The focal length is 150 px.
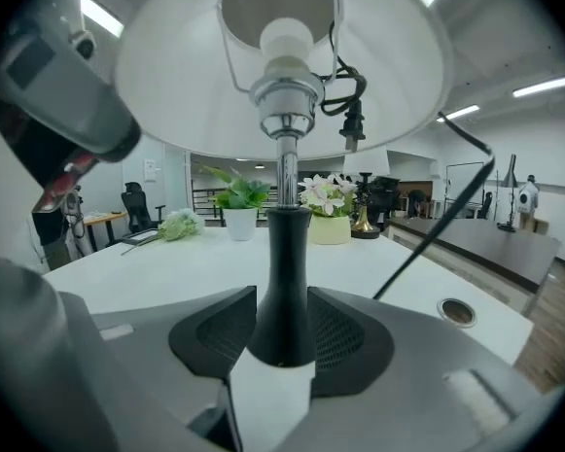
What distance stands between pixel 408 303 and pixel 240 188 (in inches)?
16.64

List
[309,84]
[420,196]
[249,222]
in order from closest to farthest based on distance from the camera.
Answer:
[309,84] → [249,222] → [420,196]

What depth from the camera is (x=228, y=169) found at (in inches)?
156.83

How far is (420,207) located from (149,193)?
21.921 ft

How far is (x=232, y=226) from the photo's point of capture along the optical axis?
0.40 metres

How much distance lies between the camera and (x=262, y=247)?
1.178ft

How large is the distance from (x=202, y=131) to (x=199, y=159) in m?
4.78

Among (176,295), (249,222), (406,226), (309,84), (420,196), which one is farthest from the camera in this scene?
(420,196)

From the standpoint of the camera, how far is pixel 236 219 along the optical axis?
0.39 metres

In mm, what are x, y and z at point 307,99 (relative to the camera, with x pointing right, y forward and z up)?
(17, 80, 87)

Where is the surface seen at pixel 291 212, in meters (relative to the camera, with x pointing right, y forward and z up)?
(0.005, 0.086, 0.008)

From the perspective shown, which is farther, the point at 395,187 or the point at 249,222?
the point at 395,187

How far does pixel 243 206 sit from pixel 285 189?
1.043 feet

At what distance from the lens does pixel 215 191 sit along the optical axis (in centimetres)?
390.4

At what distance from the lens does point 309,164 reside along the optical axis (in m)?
4.06

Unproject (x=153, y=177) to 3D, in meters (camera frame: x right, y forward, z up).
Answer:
(-2.748, 2.422, 0.987)

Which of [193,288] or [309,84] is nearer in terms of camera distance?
[309,84]

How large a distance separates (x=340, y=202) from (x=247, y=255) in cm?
24.7

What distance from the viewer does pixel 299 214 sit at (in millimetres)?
86

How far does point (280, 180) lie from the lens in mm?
89

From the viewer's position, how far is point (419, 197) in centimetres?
316.1

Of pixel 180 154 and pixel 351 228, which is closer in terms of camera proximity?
pixel 351 228

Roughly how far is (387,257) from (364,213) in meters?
0.21
